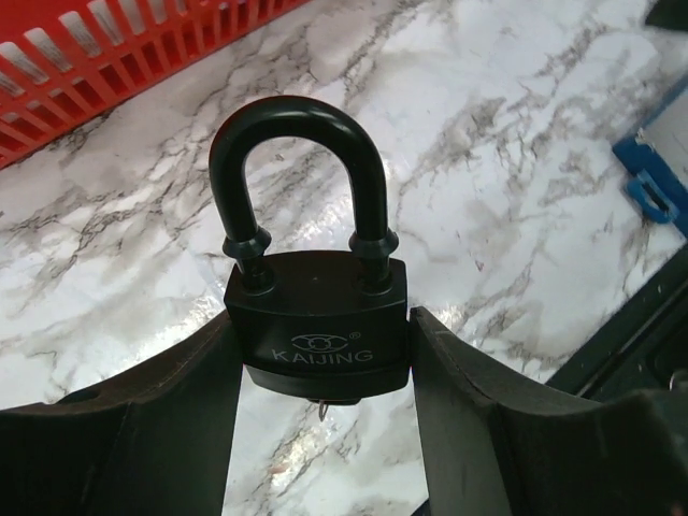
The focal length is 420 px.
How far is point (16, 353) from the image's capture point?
27.7 cm

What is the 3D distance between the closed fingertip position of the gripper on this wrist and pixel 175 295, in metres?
0.191

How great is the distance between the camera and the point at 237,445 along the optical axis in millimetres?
295

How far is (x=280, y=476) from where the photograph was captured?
0.975 ft

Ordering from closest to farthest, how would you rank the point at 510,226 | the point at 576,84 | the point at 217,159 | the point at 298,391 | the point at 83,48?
the point at 217,159 → the point at 298,391 → the point at 83,48 → the point at 510,226 → the point at 576,84

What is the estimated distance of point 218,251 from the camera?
1.017 ft

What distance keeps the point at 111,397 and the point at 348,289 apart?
0.221 ft

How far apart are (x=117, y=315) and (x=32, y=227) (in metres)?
0.085

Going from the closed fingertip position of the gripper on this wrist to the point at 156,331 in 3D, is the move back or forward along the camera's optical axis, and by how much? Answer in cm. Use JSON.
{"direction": "forward", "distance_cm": 14.6}

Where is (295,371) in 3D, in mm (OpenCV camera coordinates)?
(-16, 34, 134)

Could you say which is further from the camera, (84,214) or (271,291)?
(84,214)

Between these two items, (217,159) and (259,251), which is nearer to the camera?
(217,159)

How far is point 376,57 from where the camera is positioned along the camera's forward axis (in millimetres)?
355

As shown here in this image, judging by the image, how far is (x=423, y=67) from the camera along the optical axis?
362mm

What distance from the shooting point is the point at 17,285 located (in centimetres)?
28.3

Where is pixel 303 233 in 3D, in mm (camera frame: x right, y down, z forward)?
(-33, -22, 324)

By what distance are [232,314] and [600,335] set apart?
0.346 metres

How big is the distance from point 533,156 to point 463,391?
348mm

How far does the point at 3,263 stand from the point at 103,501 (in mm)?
298

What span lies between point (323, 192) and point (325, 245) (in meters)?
0.042

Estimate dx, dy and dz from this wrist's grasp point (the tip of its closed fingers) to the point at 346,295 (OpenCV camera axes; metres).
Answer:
(0.006, -0.010, -0.027)

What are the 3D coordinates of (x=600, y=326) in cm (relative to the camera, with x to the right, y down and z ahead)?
(21.8, 5.4, 35.9)

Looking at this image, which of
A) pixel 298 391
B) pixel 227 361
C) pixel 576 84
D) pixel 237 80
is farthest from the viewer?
pixel 576 84

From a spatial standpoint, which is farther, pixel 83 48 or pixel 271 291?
pixel 83 48

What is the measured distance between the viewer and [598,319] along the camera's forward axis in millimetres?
360

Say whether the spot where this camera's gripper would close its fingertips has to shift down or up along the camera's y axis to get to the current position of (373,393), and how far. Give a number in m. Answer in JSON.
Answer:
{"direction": "down", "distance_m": 0.023}

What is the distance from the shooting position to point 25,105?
244 mm
